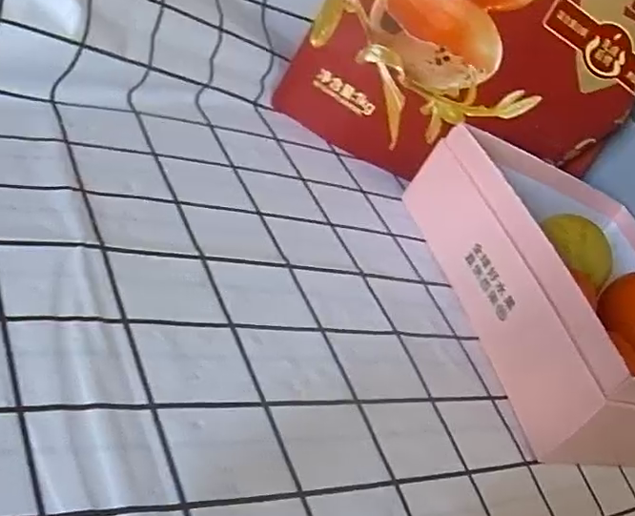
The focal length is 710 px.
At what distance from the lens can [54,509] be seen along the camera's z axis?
189mm

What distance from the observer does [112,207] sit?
1.011ft

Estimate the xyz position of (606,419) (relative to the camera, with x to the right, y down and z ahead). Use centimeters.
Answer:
(14.5, 7.1, 32.7)

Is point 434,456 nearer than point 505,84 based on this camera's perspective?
Yes

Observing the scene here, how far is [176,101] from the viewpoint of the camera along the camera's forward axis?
1.355ft

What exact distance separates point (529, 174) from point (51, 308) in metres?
0.35

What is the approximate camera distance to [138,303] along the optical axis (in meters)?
0.27

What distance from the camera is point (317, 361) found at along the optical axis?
30.2 centimetres

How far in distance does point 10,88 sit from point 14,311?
0.496 feet

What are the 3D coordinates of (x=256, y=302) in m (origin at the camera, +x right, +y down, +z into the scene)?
(-0.026, 0.019, 0.311)

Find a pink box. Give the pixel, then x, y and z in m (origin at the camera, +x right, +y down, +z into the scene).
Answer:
[525,298], at (0.110, 0.017, 0.366)

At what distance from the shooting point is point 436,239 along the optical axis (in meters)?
0.43

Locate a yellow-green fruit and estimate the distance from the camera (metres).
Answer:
[577, 240], 0.452 metres

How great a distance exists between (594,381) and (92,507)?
9.32 inches

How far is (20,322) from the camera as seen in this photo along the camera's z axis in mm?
234

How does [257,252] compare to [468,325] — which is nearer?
[257,252]

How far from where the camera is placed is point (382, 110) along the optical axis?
0.46 meters

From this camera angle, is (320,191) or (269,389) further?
(320,191)

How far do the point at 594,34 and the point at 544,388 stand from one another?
0.819 feet
